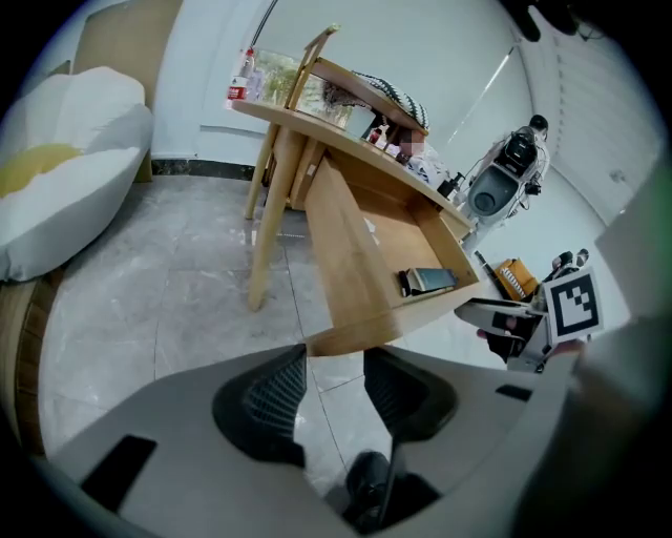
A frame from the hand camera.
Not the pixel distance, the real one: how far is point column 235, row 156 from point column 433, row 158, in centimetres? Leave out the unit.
163.0
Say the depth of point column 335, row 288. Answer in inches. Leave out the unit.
6.4
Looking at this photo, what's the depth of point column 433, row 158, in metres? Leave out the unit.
1.193
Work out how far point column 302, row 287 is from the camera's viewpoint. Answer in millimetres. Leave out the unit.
549
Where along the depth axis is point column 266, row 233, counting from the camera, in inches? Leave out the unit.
11.5
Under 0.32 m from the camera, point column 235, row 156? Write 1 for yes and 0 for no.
0
